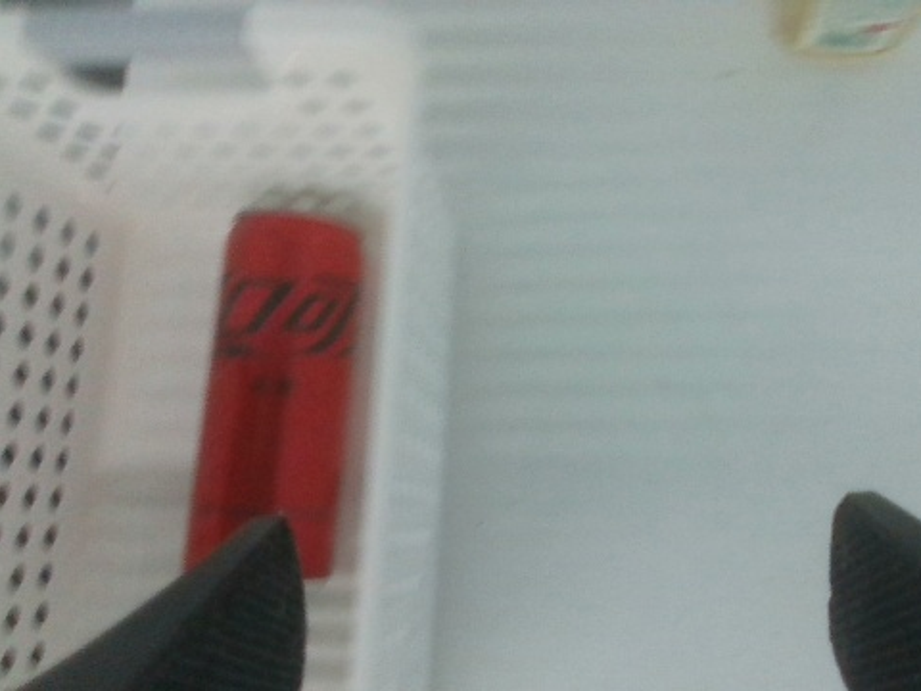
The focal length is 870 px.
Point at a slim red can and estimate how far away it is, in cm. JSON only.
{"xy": [288, 404], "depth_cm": 32.1}
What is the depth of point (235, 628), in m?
0.094
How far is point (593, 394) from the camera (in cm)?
38.9
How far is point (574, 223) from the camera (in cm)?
41.0
